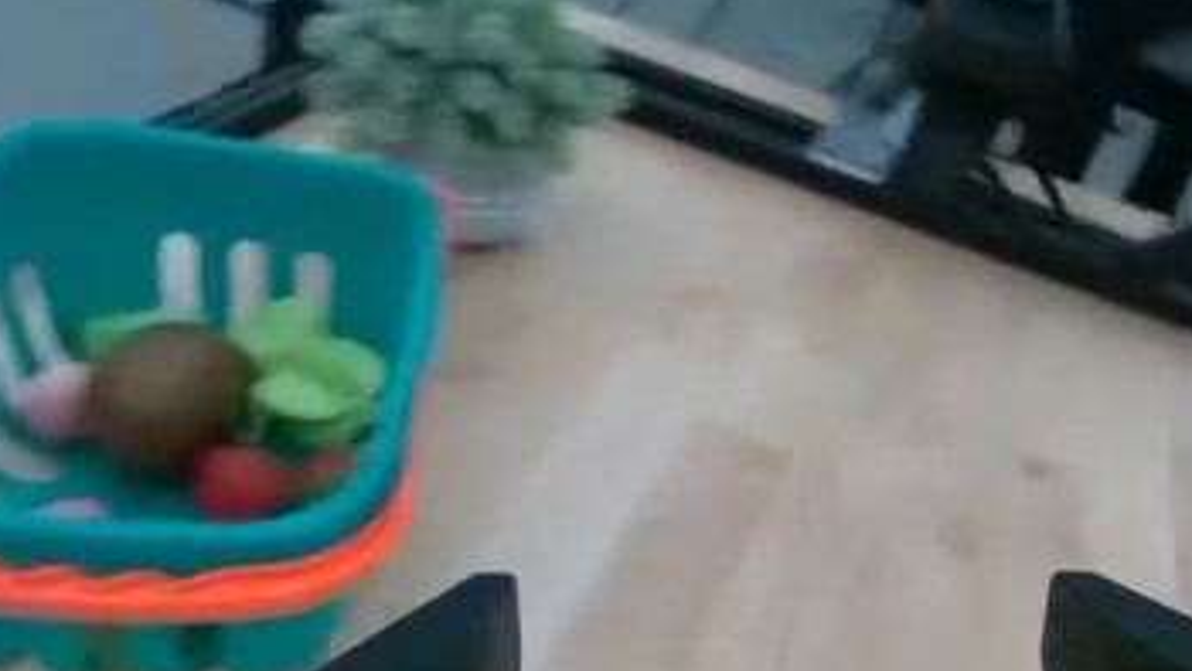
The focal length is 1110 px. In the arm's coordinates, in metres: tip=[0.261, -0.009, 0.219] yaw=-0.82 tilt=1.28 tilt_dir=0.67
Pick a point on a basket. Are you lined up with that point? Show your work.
Basket: at (107, 219)
Going straight down, the gripper lands: below the picture
Error right in the picture ≈ -0.205 m
Error up in the picture ≈ 0.320 m
Picture right, in the arm's axes = (cos(yaw), sin(yaw)) = (cos(-0.82), sin(-0.82)) = (0.682, -0.731)
Picture up, in the arm's axes = (-sin(yaw), cos(yaw)) = (0.731, 0.682)
Move = error right · picture right + error up · picture up = -0.205 · (0.682, -0.731) + 0.320 · (0.731, 0.682) = (0.094, 0.368) m
Goal = tip + move = (0.261, -0.009) + (0.094, 0.368) = (0.355, 0.359) m
Length of the move = √(0.094² + 0.368²) = 0.380 m
Lined up (within 0.02 m)? 0.380 ≥ 0.02, so no
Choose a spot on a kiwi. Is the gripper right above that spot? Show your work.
Kiwi: at (175, 376)
Going straight down, the gripper lands: below the picture
Error right in the picture ≈ -0.153 m
Error up in the picture ≈ 0.248 m
Picture right, in the arm's axes = (cos(yaw), sin(yaw)) = (cos(-0.82), sin(-0.82)) = (0.682, -0.731)
Picture up, in the arm's axes = (-sin(yaw), cos(yaw)) = (0.731, 0.682)
Move = error right · picture right + error up · picture up = -0.153 · (0.682, -0.731) + 0.248 · (0.731, 0.682) = (0.077, 0.281) m
Goal = tip + move = (0.261, -0.009) + (0.077, 0.281) = (0.338, 0.272) m
Length of the move = √(0.077² + 0.281²) = 0.291 m
Lined up (within 0.02 m)? 0.291 ≥ 0.02, so no
